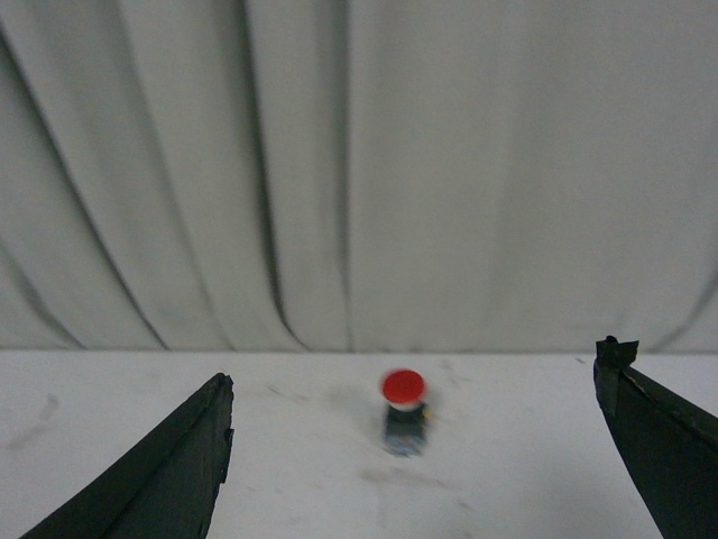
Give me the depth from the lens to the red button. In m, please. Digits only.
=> 0.371
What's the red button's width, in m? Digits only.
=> 0.037
